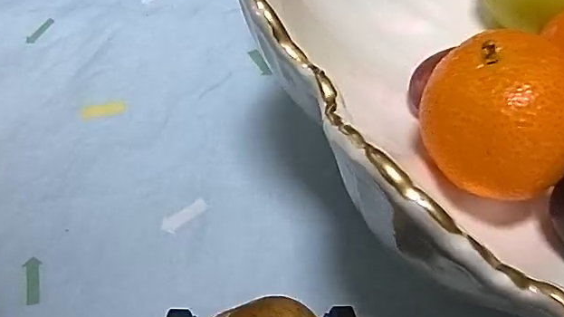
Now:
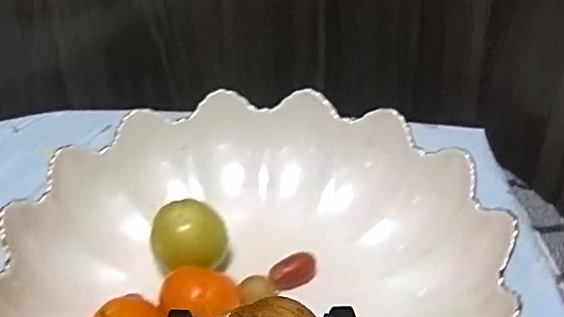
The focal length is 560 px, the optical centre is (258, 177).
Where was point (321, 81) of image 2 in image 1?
out of view
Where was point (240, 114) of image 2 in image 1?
out of view
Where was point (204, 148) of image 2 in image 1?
out of view
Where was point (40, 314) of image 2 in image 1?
[323, 46]
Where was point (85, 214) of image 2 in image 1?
out of view
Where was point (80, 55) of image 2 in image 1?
out of view
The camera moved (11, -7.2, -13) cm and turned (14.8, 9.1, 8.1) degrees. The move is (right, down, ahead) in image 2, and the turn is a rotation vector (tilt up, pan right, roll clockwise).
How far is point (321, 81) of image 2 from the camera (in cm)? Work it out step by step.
In image 1: out of view, so can't triangulate
Depth by eye ≈ 75.5 cm
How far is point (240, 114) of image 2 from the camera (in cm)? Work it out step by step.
In image 1: out of view, so can't triangulate
Depth by eye ≈ 39.8 cm
